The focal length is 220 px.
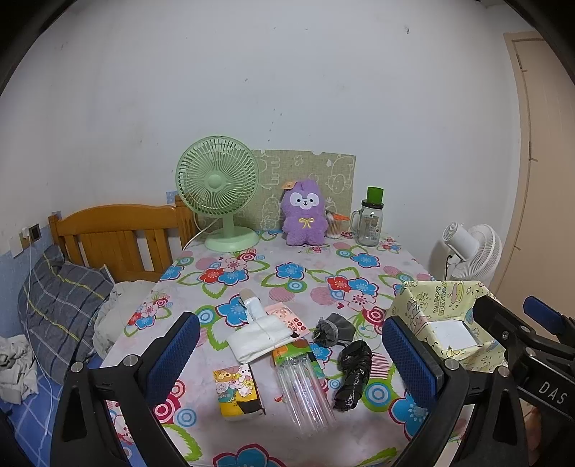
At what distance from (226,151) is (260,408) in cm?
51.1

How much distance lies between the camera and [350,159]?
2.314 ft

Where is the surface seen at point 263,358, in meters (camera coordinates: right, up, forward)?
(-0.039, -0.159, 0.298)

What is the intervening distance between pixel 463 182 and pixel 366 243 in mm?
619

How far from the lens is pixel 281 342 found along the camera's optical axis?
0.953ft

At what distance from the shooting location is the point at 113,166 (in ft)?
2.072

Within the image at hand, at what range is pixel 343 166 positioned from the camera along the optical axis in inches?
28.18

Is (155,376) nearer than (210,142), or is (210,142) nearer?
(155,376)

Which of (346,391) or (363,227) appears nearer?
(346,391)

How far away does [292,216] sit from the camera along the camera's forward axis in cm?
66.4

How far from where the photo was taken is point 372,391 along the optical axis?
0.242 meters

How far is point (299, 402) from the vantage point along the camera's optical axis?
0.212m

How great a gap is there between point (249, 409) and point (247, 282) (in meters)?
0.308

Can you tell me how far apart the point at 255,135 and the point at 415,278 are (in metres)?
0.648

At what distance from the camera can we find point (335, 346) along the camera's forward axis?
0.322 metres

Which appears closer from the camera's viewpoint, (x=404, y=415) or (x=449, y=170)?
(x=404, y=415)

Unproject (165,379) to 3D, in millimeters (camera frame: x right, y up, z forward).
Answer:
(-49, -51, 67)

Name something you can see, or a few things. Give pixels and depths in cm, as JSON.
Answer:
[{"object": "floral tablecloth", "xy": [252, 273], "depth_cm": 51.8}]
